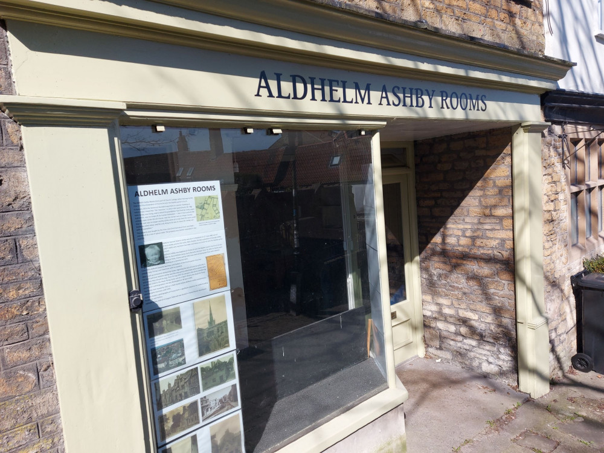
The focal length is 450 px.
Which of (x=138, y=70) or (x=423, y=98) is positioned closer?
(x=138, y=70)

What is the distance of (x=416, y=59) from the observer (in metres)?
3.47

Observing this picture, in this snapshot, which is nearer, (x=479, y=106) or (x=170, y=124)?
(x=170, y=124)

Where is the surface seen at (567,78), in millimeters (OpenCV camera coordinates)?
(3086, -1724, 5188)

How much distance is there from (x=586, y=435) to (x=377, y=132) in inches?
130

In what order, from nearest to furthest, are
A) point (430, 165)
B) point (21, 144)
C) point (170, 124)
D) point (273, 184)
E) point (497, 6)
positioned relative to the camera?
point (21, 144)
point (170, 124)
point (273, 184)
point (497, 6)
point (430, 165)

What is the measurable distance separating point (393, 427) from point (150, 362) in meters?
2.06

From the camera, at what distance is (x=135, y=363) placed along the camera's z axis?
7.09 feet

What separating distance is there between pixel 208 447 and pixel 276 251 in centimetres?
127

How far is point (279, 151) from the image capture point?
9.89 feet

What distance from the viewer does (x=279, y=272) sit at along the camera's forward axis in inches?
123

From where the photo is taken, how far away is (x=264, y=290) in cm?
302

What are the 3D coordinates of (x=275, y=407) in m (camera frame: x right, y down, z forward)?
(-0.18, 1.26, 3.11)

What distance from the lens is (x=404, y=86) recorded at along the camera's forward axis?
3520 millimetres

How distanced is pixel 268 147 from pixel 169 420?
1727 mm

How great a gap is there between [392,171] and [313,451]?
3.29m

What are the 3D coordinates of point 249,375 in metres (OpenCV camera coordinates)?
(-0.35, 0.99, 2.95)

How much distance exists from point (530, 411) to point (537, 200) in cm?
213

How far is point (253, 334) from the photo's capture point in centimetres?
298

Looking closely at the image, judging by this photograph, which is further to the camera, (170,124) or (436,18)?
(436,18)

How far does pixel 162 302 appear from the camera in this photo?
94.0 inches

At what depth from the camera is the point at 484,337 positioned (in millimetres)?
5094

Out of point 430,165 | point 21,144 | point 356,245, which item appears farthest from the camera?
point 430,165
